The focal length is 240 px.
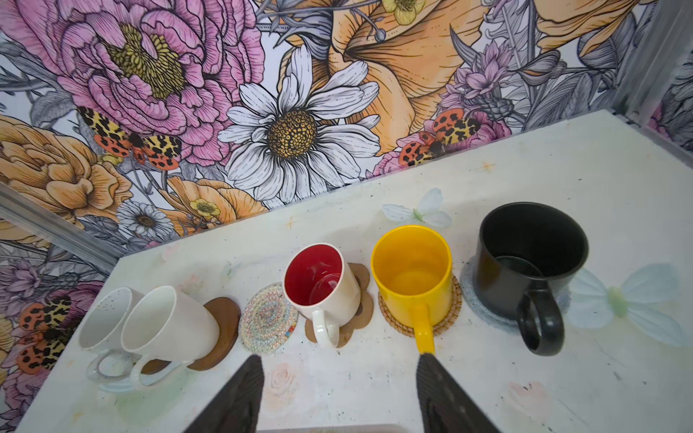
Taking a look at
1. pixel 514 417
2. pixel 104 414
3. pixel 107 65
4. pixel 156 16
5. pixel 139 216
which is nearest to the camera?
pixel 514 417

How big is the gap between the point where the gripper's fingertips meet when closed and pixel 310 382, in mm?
261

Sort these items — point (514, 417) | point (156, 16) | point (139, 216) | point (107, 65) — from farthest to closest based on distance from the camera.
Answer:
point (139, 216)
point (107, 65)
point (156, 16)
point (514, 417)

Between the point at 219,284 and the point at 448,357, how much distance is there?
1.341 feet

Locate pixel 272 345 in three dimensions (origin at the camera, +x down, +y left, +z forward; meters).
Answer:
(0.159, 0.098, 0.357)

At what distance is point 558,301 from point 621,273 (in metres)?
0.07

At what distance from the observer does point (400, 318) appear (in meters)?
0.28

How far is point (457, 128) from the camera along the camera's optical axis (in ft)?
1.50

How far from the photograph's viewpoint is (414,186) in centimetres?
44.7

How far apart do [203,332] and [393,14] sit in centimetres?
49.6

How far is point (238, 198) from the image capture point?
22.16 inches

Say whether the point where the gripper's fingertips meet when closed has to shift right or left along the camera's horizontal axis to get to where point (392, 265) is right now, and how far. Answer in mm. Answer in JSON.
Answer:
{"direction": "right", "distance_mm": 68}

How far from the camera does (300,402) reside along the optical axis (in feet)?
1.00

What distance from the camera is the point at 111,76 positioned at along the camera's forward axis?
1.234ft

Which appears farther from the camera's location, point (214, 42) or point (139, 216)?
point (139, 216)

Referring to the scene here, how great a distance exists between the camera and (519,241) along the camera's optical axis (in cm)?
28.0

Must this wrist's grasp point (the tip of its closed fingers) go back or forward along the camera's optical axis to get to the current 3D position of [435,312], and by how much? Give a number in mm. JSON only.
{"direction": "forward", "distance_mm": 164}

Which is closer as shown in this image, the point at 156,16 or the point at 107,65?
the point at 156,16

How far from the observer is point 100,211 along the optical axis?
0.58 metres

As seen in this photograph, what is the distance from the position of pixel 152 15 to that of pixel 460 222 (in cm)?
51.0

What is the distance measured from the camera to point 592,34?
35.5cm

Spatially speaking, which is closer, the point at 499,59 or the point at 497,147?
the point at 499,59

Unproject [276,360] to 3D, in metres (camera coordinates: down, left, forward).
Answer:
(0.175, 0.089, 0.347)

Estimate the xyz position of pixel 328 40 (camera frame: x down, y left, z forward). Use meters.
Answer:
(-0.254, 0.016, 0.348)

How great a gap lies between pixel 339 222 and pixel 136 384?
1.145 feet

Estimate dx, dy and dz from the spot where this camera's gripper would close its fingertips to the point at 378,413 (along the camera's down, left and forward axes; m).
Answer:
(0.142, -0.045, 0.177)

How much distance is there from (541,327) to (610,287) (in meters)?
0.14
